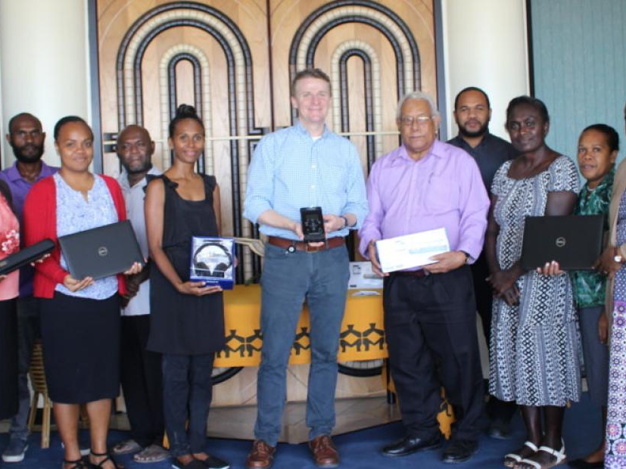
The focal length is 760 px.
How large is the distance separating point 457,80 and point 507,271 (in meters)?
2.02

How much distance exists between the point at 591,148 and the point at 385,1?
2216 millimetres

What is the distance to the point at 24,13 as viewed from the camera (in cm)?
484

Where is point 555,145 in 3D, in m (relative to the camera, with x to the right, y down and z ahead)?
(1.79, -0.66, 5.58)

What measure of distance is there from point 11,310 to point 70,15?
7.81 ft

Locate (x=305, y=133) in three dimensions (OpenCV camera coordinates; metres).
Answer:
(-0.03, -0.47, 3.51)

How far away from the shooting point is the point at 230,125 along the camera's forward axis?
511 cm

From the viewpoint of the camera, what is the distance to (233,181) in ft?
16.9

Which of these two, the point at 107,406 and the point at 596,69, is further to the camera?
the point at 596,69

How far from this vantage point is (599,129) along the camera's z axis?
11.1ft

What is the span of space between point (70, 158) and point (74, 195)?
0.52ft

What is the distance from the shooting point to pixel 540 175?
3.43 meters

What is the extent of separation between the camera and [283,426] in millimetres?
4415

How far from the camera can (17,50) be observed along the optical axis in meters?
4.84

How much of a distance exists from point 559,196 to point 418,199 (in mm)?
634

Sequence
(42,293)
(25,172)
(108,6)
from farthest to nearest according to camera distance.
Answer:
(108,6)
(25,172)
(42,293)

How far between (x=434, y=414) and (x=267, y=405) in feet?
2.74

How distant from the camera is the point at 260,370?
360 centimetres

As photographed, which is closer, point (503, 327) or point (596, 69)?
point (503, 327)

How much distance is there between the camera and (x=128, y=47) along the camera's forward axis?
502 cm

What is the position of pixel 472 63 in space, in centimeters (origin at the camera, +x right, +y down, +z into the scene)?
(106, -114, 502)

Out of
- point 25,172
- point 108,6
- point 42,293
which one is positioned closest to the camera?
point 42,293

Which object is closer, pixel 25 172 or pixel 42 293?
pixel 42 293
